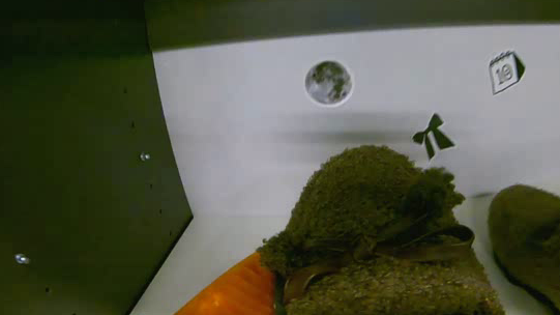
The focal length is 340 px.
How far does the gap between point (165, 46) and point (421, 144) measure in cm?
24.0

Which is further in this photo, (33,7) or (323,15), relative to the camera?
(323,15)

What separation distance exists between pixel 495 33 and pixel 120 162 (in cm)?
32.2

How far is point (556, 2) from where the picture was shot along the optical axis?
0.613 feet

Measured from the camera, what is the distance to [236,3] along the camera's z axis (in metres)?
0.225

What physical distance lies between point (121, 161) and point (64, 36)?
0.112m

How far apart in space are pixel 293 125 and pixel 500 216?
0.615 feet

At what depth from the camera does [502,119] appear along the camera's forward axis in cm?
24.8

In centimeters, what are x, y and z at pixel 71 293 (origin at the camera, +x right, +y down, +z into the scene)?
(-13.2, 10.6, 16.5)

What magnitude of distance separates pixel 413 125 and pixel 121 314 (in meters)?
0.297

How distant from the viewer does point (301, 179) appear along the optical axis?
0.297 meters

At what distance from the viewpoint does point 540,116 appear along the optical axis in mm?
243

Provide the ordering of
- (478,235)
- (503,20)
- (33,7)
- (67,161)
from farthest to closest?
1. (478,235)
2. (503,20)
3. (67,161)
4. (33,7)

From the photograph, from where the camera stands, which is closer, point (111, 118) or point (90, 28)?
point (90, 28)

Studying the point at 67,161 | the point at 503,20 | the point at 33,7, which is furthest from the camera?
the point at 503,20

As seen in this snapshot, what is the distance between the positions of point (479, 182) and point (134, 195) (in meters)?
0.312

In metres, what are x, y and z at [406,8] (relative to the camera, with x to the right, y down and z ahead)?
(0.096, -0.125, 0.213)

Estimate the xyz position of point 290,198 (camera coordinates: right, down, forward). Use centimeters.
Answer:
(0.9, 4.4, 31.0)

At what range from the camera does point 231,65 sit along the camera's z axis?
250 mm

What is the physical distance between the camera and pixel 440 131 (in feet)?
0.853

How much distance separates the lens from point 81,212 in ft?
0.617

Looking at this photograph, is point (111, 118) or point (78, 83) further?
point (111, 118)

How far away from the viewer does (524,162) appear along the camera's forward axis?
26.8 cm
